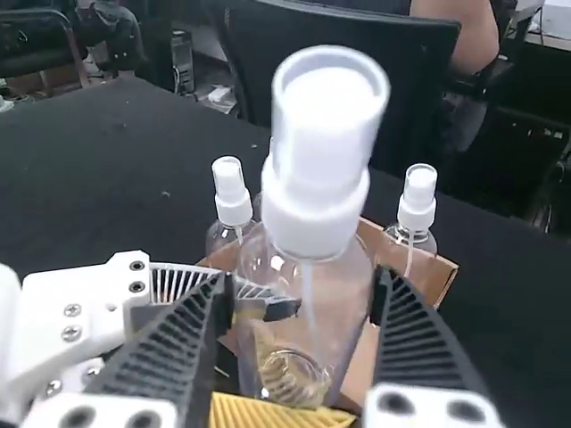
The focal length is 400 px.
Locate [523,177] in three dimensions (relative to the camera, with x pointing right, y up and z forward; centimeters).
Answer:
(82.9, 13.1, 145.1)

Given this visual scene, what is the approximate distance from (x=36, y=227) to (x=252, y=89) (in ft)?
1.59

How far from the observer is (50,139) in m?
0.53

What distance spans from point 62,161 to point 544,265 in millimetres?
549

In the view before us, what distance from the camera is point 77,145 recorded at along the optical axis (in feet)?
1.71

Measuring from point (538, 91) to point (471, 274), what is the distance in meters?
1.19

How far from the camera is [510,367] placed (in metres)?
0.31

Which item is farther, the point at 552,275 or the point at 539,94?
the point at 539,94

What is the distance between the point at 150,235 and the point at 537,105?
1.37m

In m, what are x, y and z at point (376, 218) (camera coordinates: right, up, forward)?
(0.094, -0.004, 0.453)

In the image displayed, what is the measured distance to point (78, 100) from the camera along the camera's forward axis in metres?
0.61

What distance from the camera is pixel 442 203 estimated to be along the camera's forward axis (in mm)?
455

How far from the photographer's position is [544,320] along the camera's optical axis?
1.132ft

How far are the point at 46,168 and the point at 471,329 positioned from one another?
49.0 cm

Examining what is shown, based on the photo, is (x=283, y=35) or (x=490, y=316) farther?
(x=283, y=35)

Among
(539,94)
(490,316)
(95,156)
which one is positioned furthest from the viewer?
(539,94)

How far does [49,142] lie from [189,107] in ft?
0.63

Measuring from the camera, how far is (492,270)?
1.256 feet

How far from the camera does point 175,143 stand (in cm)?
53.0

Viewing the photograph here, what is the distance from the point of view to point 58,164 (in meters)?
0.49

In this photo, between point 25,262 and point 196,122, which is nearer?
point 25,262

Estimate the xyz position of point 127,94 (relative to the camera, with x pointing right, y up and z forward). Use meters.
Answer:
(-0.257, 0.186, 0.628)

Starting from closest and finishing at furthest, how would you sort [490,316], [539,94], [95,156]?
1. [490,316]
2. [95,156]
3. [539,94]
